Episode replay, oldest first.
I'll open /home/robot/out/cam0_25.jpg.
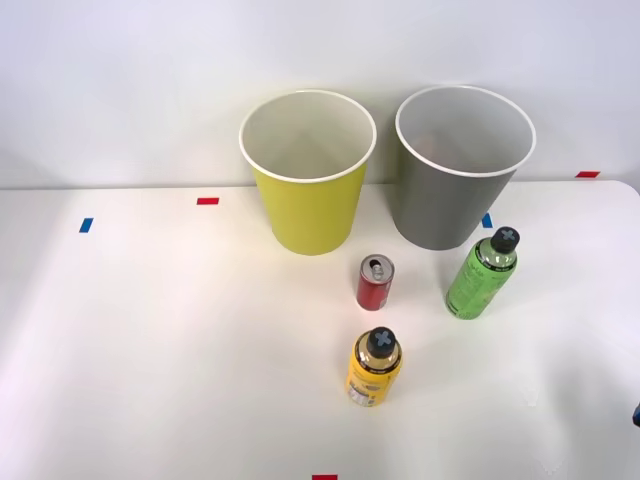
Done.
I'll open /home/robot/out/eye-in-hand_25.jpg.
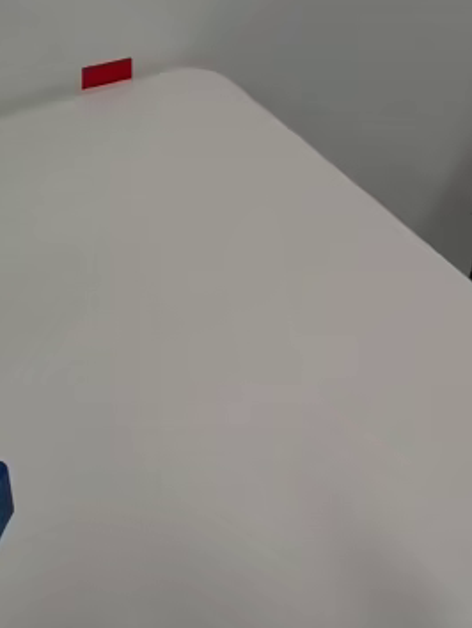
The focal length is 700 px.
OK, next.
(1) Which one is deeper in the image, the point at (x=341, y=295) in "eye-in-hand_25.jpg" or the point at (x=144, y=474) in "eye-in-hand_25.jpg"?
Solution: Farther: the point at (x=341, y=295) in "eye-in-hand_25.jpg"
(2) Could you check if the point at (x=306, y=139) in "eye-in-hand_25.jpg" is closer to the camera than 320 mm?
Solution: No
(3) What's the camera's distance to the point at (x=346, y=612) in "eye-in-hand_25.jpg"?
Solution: 268 mm or so.
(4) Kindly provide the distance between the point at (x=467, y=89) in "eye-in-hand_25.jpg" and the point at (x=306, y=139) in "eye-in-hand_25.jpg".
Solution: Around 222 mm, point to point.
